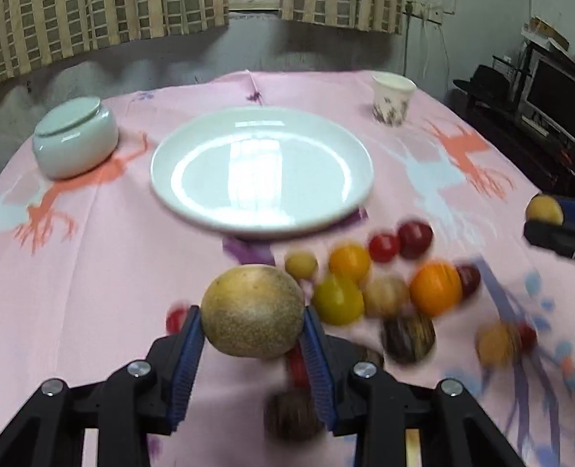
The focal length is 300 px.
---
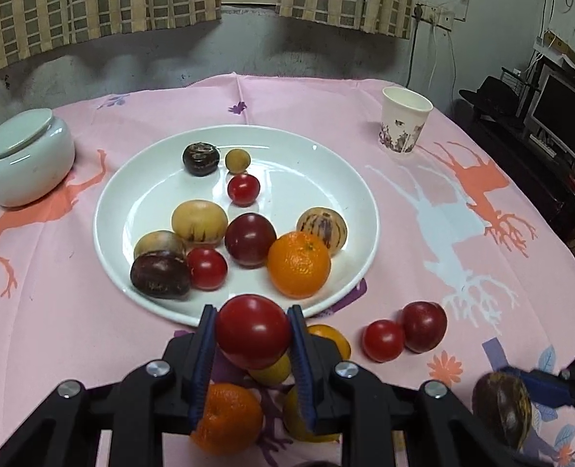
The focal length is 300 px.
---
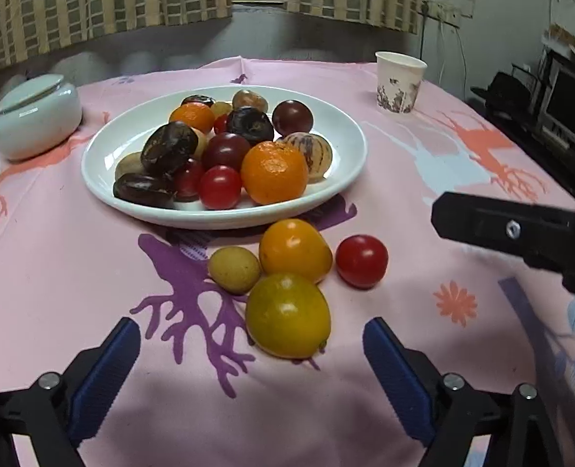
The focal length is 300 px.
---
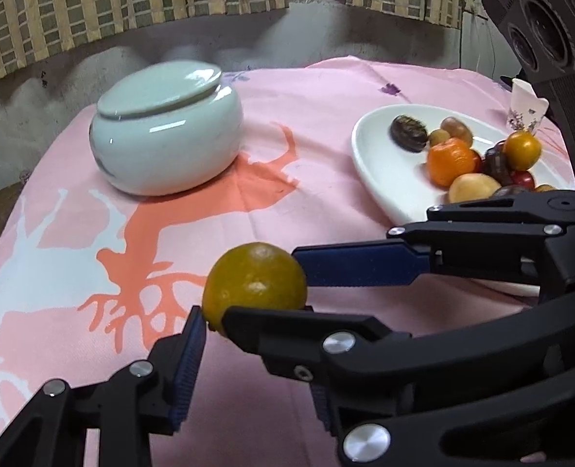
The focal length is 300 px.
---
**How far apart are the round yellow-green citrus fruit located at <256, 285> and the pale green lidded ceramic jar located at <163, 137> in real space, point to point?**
Looks like 14.2 cm.

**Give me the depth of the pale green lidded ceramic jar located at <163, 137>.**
The pale green lidded ceramic jar located at <163, 137> sits about 18.9 cm away.

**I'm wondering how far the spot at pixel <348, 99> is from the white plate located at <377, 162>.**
Close to 15.4 cm.

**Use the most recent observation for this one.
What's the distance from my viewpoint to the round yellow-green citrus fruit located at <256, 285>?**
10.5 cm from the camera.

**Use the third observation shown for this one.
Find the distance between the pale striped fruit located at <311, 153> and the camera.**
Its depth is about 21.6 cm.

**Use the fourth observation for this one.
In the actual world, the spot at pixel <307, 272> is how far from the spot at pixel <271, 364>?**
~5.7 cm

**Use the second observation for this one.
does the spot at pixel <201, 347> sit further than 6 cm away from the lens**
yes

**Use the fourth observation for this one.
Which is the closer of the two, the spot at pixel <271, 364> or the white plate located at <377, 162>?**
Going with the spot at pixel <271, 364>.

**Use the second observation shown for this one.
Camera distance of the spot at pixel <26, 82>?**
Estimated at 61.0 cm.

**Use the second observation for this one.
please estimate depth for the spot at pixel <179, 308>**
Maybe 19.4 cm.

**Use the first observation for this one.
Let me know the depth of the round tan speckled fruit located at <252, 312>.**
10.3 cm, roughly.

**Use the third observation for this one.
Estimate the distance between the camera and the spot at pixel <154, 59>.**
I'd say 79.6 cm.

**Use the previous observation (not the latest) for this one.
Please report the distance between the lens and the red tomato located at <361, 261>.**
16.6 cm or so.

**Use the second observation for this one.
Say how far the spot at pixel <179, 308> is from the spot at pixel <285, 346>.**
Straight line: 11.4 cm.

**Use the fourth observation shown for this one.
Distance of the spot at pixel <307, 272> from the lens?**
I'd estimate 12.8 cm.

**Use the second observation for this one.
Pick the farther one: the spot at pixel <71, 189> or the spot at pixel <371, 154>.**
The spot at pixel <371, 154>, it's more distant.

